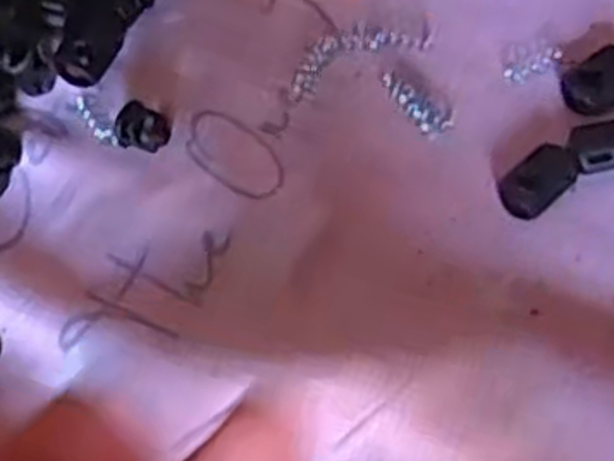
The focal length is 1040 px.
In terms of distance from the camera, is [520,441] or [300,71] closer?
[520,441]

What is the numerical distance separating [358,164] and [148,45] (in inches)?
2.88

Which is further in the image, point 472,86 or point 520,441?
point 472,86

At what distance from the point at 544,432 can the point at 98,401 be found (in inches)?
4.24

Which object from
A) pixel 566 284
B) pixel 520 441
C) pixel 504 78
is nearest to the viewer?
pixel 520 441

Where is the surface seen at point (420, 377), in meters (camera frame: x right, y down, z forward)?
(0.027, 0.035, 0.246)

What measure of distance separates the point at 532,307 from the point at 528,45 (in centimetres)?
8.0

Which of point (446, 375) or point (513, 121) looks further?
point (513, 121)

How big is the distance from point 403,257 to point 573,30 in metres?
0.09

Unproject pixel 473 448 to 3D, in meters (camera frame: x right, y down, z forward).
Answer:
(0.039, 0.051, 0.242)

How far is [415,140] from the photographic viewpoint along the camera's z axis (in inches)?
11.40

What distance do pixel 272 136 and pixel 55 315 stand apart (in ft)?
0.25

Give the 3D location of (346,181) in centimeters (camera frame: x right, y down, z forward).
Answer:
(1.1, -1.4, 28.6)

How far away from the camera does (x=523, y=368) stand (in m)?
0.24

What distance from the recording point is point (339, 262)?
27.1 cm

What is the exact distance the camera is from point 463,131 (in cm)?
28.9

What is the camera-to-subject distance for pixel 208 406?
0.26 metres

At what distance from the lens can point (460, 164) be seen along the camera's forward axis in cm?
28.5

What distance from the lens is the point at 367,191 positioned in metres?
0.28

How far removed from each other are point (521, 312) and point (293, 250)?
6.2 centimetres

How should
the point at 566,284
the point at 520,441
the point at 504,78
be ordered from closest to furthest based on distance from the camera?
1. the point at 520,441
2. the point at 566,284
3. the point at 504,78

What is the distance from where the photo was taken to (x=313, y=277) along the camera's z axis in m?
0.27

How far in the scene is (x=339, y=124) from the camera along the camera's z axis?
294mm
